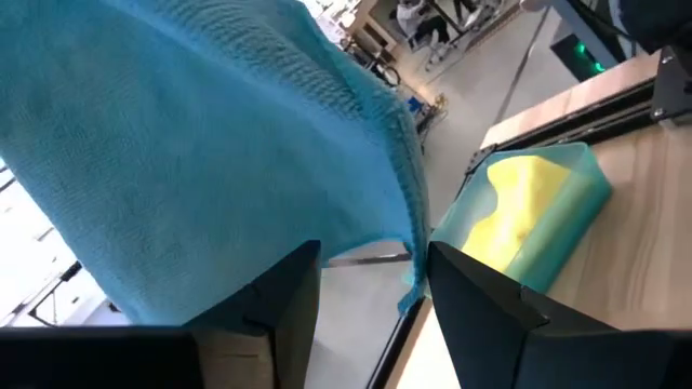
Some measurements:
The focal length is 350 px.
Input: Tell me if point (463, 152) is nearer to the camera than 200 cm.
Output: no
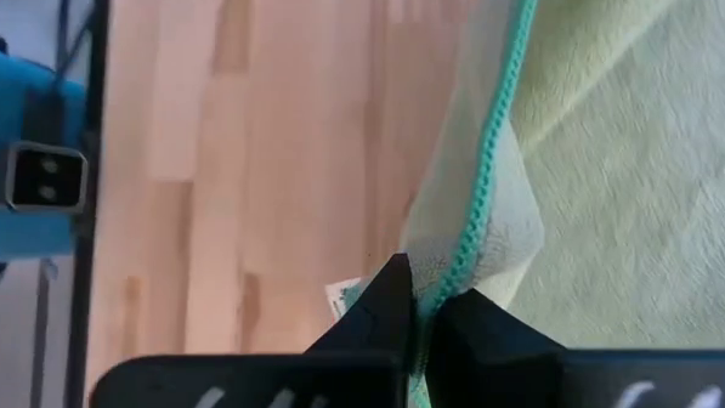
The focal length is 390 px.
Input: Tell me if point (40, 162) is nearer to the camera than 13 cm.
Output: no
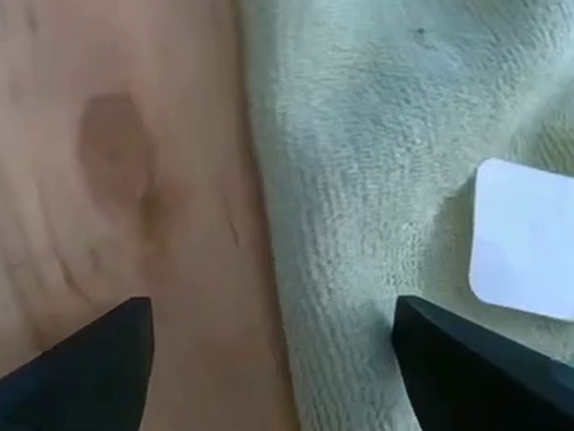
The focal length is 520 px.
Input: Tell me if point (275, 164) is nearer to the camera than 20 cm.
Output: yes
